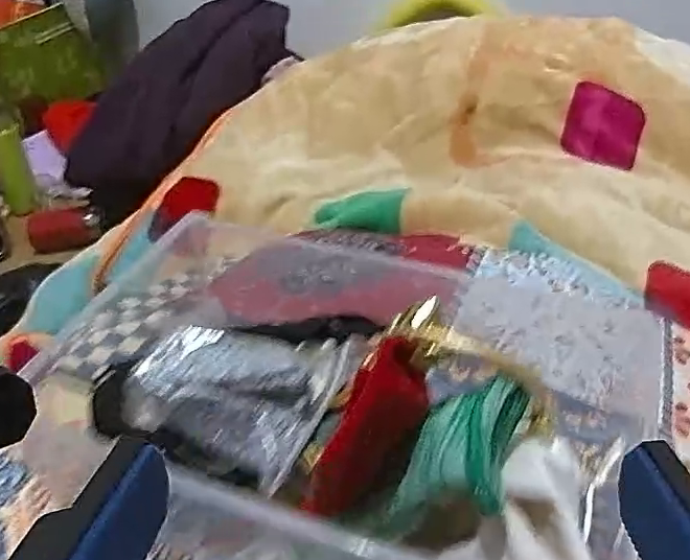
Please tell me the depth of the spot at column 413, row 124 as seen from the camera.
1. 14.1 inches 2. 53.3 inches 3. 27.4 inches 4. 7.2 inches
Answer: 3.
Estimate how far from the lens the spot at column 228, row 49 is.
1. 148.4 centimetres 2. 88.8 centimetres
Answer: 2.
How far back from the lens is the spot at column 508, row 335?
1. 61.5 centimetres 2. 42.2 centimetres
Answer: 2.
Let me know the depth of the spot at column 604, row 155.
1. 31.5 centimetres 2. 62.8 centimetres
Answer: 2.
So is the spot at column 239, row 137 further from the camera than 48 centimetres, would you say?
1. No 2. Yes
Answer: 2.
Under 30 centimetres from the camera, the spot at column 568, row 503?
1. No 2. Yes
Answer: 2.
